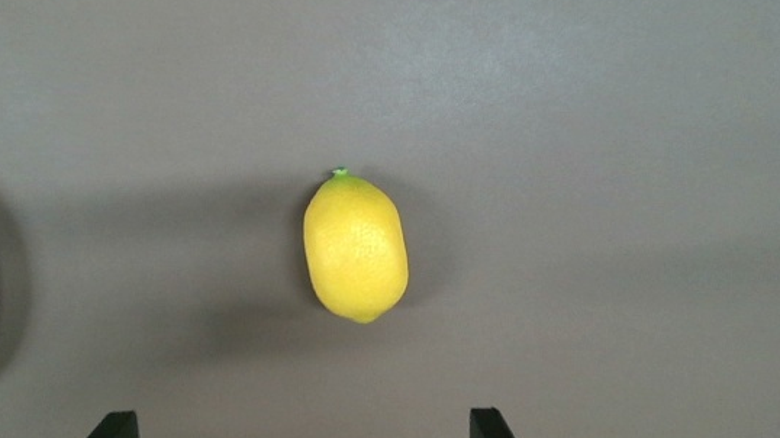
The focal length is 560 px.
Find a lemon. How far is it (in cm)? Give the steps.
Pixel: (354, 245)
Endpoints: (341, 168), (367, 322)
Size in pixels = √((367 − 341)² + (322 − 168)²) = 156 px
Physical size ≈ 9.4 cm
Depth = focal length × physical size / size in pixels = 560 × 9.4 / 156 = 33.7 cm
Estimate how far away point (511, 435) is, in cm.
13.1
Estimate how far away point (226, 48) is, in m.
0.347
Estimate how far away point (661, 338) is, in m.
0.367
